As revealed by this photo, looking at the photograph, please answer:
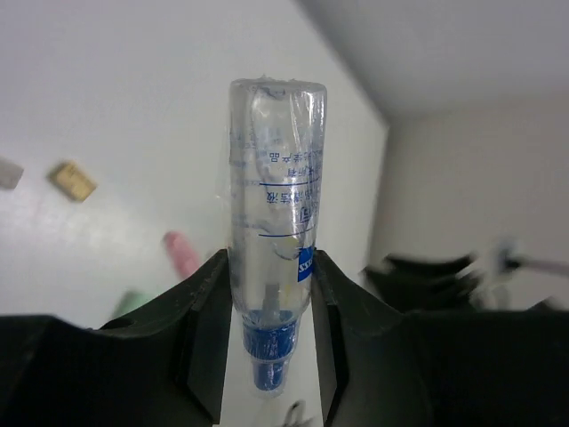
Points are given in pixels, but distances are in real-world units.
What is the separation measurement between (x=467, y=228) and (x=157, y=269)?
26.84 inches

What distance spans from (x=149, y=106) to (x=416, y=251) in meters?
0.689

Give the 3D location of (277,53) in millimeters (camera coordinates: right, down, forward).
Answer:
(-16, -254, 550)

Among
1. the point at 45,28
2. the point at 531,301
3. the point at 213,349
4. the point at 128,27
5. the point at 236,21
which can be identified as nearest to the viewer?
the point at 213,349

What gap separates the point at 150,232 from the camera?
1.269 ft

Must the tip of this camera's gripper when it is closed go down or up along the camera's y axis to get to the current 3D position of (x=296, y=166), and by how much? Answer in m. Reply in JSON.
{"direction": "up", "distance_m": 0.034}

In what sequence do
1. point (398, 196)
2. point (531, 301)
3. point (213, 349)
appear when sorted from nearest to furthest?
point (213, 349) → point (531, 301) → point (398, 196)

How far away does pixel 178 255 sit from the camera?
0.409 metres

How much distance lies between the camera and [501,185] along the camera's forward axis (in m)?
0.767

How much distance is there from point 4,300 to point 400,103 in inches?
35.54

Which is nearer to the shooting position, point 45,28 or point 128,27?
point 45,28

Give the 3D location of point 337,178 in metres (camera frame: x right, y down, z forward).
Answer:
(0.099, -0.071, 0.699)

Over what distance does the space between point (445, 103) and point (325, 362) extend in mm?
927

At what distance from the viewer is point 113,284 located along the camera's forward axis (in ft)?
1.165

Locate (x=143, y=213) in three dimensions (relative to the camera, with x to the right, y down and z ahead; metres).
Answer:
(-0.158, -0.001, 0.380)

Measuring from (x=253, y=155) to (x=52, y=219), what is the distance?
0.936 ft

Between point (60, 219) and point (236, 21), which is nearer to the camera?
point (60, 219)

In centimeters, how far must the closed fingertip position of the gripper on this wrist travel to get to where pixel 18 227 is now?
26.4

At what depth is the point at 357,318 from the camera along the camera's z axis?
75 millimetres

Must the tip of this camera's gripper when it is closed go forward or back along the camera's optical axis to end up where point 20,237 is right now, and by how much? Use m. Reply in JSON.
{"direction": "forward", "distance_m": 0.144}

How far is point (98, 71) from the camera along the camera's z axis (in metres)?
0.339

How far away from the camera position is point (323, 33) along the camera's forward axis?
655mm

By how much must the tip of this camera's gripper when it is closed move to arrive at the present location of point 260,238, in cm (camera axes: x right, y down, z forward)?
(-0.3, -1.0, -2.8)

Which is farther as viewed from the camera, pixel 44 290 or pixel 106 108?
pixel 106 108

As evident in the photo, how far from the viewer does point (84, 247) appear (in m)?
0.333

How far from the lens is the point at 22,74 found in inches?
11.50

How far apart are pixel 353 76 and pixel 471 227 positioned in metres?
0.427
